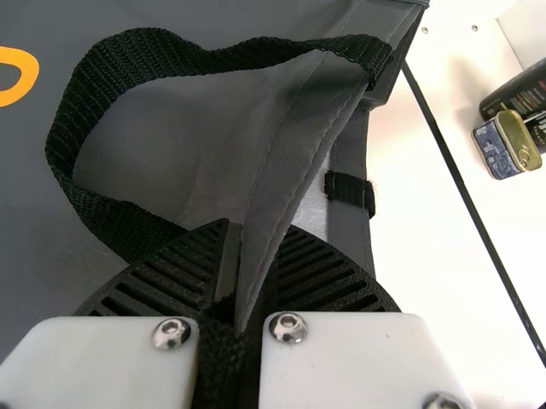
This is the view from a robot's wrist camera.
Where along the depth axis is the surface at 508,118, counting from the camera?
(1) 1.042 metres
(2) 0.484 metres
2

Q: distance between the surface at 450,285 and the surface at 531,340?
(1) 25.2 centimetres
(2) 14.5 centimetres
2

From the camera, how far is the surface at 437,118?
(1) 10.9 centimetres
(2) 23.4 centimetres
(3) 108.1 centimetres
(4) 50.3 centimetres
4

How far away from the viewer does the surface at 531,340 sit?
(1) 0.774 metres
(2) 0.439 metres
2

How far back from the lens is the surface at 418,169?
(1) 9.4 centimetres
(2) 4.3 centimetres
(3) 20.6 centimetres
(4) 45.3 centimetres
4

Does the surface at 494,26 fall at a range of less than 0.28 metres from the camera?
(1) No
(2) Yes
1

